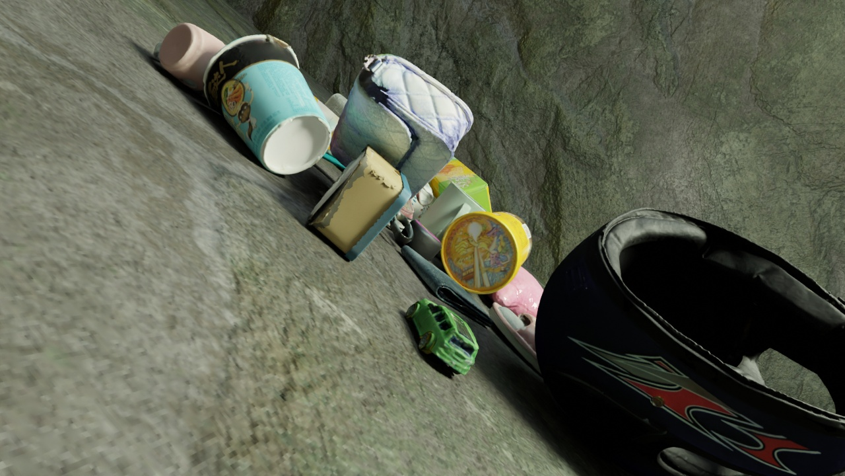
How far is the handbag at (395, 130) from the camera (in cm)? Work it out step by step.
Edge pixels: (347, 99), (457, 147)
True size ≈ 14.0 cm
Size in pixels = √((457 − 347)² + (147 − 99)²) = 120 px
Focal length ≈ 610 px
Distance from the camera = focal length × true size ÷ size in pixels = 610 × 14.0 ÷ 120 = 71.2 cm
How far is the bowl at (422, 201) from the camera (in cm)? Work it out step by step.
Edge pixels: (434, 196), (413, 217)
True size ≈ 5.6 cm
Size in pixels = √((434 − 413)² + (217 − 196)²) = 30 px
Distance from the camera = focal length × true size ÷ size in pixels = 610 × 5.6 ÷ 30 = 113.9 cm
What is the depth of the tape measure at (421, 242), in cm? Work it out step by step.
Edge pixels: (409, 222), (441, 248)
True size ≈ 5.6 cm
Size in pixels = √((441 − 409)² + (248 − 222)²) = 41 px
Distance from the camera = focal length × true size ÷ size in pixels = 610 × 5.6 ÷ 41 = 83.3 cm
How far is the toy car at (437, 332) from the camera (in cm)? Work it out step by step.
Edge pixels: (406, 311), (476, 355)
True size ≈ 7.0 cm
Size in pixels = √((476 − 406)² + (355 − 311)²) = 83 px
Distance from the camera = focal length × true size ÷ size in pixels = 610 × 7.0 ÷ 83 = 51.4 cm
